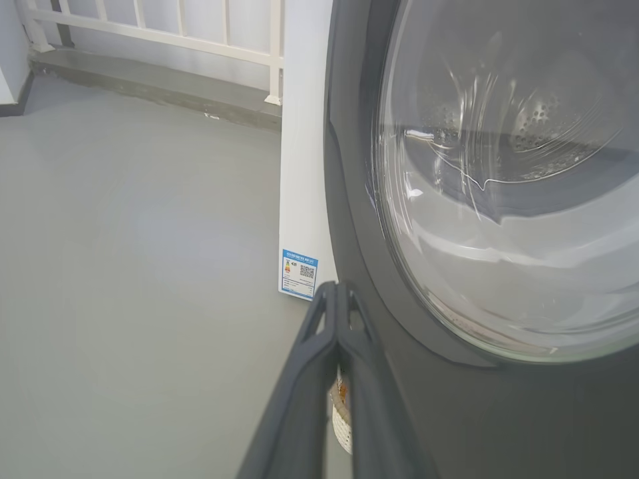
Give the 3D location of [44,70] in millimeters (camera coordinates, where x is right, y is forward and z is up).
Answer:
(-996, 1218, 612)

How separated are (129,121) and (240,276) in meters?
0.777

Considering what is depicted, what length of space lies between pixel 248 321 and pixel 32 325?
0.337m

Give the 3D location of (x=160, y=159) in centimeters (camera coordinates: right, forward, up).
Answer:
(-44.6, 95.8, 22.5)

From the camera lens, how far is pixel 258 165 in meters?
0.999

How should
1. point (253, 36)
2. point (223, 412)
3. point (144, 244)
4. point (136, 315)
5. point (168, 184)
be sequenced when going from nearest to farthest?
1. point (223, 412)
2. point (136, 315)
3. point (144, 244)
4. point (168, 184)
5. point (253, 36)

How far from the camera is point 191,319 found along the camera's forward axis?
59.9 cm

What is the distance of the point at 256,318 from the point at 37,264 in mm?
422

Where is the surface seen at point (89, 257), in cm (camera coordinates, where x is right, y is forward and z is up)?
(-44.3, 66.9, -3.4)

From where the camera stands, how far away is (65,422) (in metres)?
0.458

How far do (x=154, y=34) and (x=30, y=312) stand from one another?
100.7cm

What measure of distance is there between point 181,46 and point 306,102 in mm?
1003

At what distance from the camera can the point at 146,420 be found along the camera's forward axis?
1.555ft

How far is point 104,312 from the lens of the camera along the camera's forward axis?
58.6cm

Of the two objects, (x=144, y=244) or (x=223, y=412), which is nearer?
(x=223, y=412)

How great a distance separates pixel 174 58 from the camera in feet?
4.071

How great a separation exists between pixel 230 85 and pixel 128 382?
3.551 feet

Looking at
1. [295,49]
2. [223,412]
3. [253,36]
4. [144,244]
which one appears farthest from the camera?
[253,36]

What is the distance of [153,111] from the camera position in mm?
1184

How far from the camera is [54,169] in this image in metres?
0.867

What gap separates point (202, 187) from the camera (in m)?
0.880

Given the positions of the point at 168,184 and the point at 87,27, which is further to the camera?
the point at 87,27

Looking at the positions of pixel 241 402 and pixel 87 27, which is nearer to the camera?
pixel 241 402
